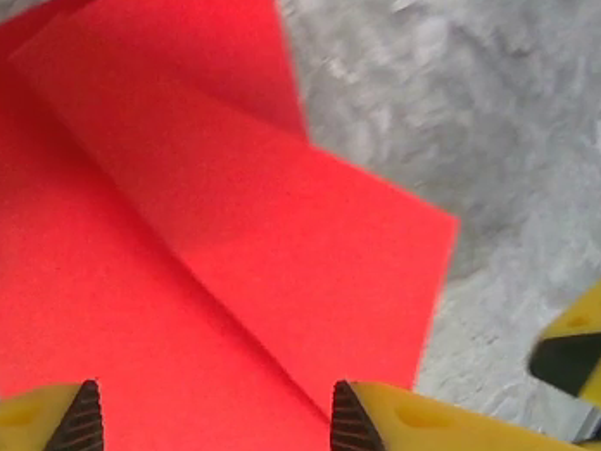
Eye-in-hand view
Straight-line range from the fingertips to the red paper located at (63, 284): 4.2 centimetres.
